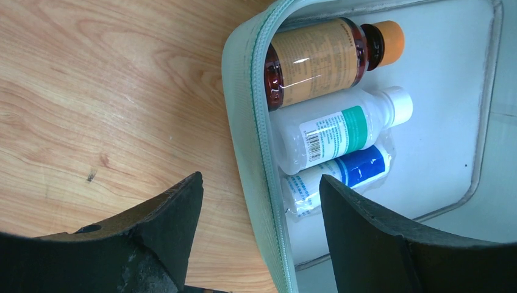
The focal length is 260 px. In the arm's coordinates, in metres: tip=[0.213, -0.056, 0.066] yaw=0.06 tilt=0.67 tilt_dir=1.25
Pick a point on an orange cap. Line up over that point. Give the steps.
Orange cap: pixel (391, 43)
Going straight down, the gripper lands at: (260, 179)
Gap right in the picture ≈ 0.089 m
Gap up in the picture ≈ 0.078 m
Picture right, in the arm's axes = (cos(yaw), sin(yaw)) = (cos(0.06), sin(0.06)) = (0.998, 0.060)
Picture up, in the arm's axes = (-sin(yaw), cos(yaw)) = (-0.060, 0.998)
Move = gap right × picture right + gap up × picture up = 0.089 × (0.998, 0.060) + 0.078 × (-0.060, 0.998) = (0.084, 0.083) m
New position = tip + move = (0.213, -0.056) + (0.084, 0.083) = (0.297, 0.027) m
Length of the move = √(0.084² + 0.083²) = 0.118 m
Lined up before the move (within 0.02 m)? 0.118 ≥ 0.02, so no
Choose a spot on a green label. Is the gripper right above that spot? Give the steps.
Green label: pixel (341, 131)
Going straight down, the gripper lands at: (260, 179)
Gap right in the picture ≈ 0.053 m
Gap up in the picture ≈ 0.024 m
Picture right, in the arm's axes = (cos(yaw), sin(yaw)) = (cos(0.06), sin(0.06)) = (0.998, 0.060)
Picture up, in the arm's axes = (-sin(yaw), cos(yaw)) = (-0.060, 0.998)
Move = gap right × picture right + gap up × picture up = 0.053 × (0.998, 0.060) + 0.024 × (-0.060, 0.998) = (0.051, 0.027) m
New position = tip + move = (0.213, -0.056) + (0.051, 0.027) = (0.264, -0.029) m
Length of the move = √(0.051² + 0.027²) = 0.058 m
Lined up (within 0.02 m)? 0.058 ≥ 0.02, so no
